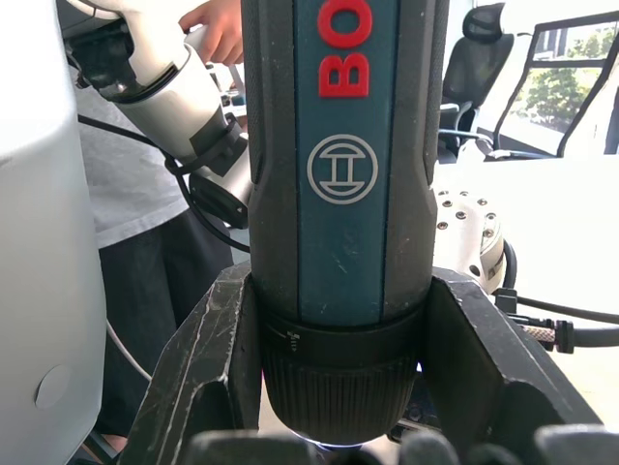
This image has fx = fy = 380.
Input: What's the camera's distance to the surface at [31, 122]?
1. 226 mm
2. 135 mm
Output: 2
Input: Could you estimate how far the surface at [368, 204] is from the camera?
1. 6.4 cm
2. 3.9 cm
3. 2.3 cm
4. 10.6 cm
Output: 1
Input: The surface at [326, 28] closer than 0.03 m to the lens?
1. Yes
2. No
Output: 2
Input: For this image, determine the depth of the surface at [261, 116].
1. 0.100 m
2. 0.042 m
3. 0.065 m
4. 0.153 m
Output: 3
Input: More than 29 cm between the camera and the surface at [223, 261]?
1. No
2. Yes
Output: 2
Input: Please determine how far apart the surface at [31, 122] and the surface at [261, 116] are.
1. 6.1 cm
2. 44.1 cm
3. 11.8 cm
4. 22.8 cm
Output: 3
